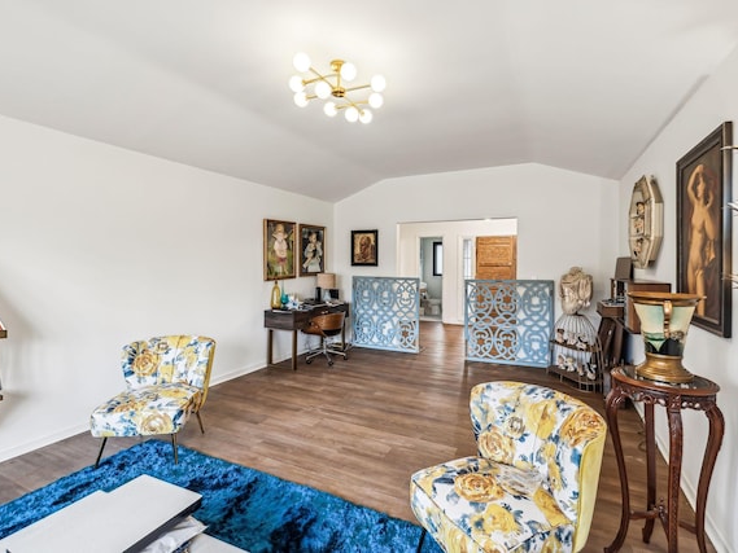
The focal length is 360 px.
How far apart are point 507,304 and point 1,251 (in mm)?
5129

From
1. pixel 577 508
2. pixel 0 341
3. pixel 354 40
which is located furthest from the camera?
pixel 0 341

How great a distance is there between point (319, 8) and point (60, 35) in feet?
5.00

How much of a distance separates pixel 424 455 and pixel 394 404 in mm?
991

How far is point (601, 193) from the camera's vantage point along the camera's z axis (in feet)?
14.8

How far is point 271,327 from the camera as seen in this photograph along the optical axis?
4.96 m

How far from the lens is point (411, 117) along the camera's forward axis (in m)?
3.35

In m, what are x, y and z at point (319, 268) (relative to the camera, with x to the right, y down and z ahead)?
(-0.80, -0.13, 6.08)

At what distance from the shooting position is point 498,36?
206 cm

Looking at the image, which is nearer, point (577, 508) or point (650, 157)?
point (577, 508)

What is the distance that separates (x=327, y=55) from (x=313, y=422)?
9.49ft

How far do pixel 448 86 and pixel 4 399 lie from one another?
3.94 meters

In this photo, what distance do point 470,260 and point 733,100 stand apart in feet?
22.0

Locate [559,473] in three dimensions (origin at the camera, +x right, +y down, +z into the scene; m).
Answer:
(0.78, 0.80, 1.45)

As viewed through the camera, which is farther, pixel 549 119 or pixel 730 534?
pixel 549 119

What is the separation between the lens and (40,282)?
2901mm

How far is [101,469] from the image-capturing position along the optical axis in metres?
2.53

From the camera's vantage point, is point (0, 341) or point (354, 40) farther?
point (0, 341)

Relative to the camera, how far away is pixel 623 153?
335cm

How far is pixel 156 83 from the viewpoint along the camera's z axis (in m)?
2.70

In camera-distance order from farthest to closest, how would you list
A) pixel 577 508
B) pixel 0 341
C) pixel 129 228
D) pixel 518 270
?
1. pixel 518 270
2. pixel 129 228
3. pixel 0 341
4. pixel 577 508

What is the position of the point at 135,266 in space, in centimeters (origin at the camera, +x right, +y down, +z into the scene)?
(-218, -10, 353)

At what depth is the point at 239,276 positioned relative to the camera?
465 cm
